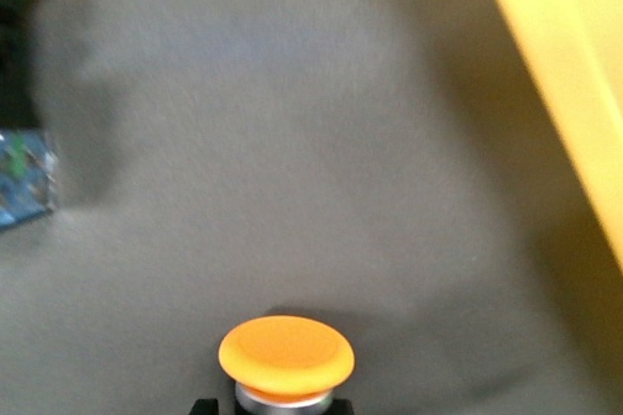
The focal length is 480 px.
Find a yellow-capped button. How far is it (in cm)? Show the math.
Position in the image: (286, 358)
Edge pixels: (219, 358), (354, 358)
Span in the image = 354 - 219 = 135 px
True span ~ 4.0 cm
Distance = focal length * true span / span in the image = 480 * 4.0 / 135 = 14.2 cm
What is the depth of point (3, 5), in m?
0.114
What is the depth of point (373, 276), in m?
0.159
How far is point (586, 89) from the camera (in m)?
0.115
